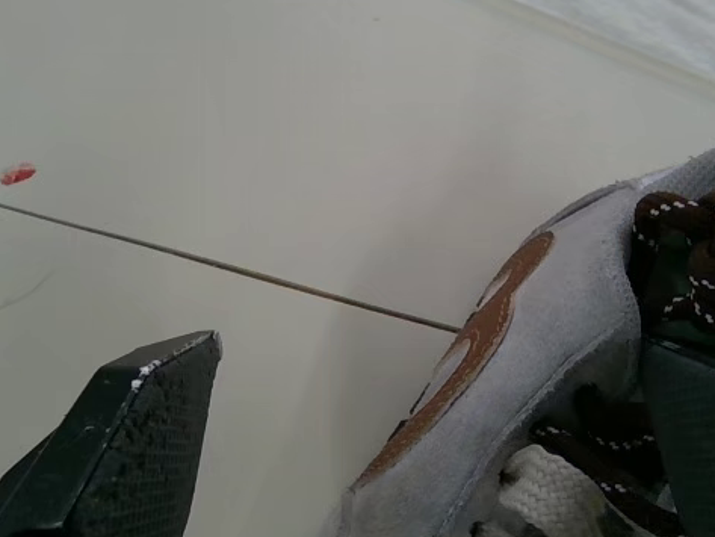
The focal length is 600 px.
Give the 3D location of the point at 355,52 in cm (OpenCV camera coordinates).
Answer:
(0.0, -6.8, 19.4)

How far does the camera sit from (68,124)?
0.546 ft

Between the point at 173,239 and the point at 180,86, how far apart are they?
5.2 centimetres

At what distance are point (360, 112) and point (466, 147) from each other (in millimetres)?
33

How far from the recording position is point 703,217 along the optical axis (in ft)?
0.298

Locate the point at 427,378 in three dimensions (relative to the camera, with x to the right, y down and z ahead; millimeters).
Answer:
(17, 26, 142)

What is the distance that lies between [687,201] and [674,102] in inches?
5.10

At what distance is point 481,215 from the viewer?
16.8 cm

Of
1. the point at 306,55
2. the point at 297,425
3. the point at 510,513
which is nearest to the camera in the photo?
the point at 510,513

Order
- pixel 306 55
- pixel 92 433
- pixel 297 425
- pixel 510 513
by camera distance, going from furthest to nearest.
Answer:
1. pixel 306 55
2. pixel 297 425
3. pixel 510 513
4. pixel 92 433

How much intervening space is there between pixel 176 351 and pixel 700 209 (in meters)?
0.082

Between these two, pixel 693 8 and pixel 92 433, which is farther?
pixel 693 8

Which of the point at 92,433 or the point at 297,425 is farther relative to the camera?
the point at 297,425

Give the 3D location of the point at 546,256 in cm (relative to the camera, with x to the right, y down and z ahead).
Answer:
(3.3, -0.2, 10.4)

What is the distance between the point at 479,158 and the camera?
0.178 meters

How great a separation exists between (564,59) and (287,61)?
0.093m

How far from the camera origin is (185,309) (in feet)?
0.471

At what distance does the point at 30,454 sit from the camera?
0.216ft

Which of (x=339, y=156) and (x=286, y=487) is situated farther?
(x=339, y=156)

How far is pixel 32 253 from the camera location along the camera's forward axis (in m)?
0.146

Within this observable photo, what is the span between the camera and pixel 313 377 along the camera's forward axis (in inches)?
5.47

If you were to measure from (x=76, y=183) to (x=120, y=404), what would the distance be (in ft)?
0.351

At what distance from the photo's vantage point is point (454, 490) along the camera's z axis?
0.090 m
